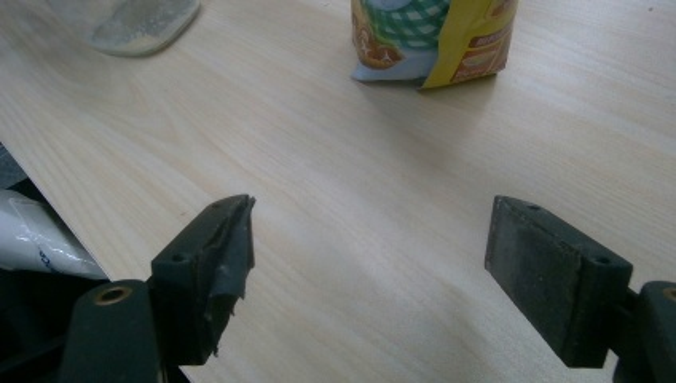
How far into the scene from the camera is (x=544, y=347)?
0.391 feet

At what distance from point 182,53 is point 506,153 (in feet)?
0.669

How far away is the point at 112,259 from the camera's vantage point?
6.14 inches

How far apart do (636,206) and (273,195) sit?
0.503ft

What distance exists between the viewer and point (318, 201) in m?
0.158

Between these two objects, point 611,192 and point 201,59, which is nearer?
point 611,192

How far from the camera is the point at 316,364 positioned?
0.410 ft

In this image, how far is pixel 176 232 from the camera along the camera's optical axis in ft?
0.522

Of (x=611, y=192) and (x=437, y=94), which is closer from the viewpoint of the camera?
(x=611, y=192)

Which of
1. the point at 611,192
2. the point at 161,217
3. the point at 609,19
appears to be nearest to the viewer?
the point at 611,192

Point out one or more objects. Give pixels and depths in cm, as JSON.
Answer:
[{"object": "yellow pouch", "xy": [434, 37], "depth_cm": 14.4}]

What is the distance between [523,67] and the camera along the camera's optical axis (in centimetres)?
18.3

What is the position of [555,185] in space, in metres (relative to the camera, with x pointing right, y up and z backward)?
(0.094, 0.002, -0.148)

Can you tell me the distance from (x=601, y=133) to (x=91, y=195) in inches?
9.82

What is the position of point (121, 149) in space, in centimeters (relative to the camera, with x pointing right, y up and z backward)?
(-11.8, 2.3, -18.9)

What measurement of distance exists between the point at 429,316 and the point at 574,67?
15.1cm

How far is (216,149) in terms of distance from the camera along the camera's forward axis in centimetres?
18.1

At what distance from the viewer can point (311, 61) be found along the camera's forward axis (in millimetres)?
206
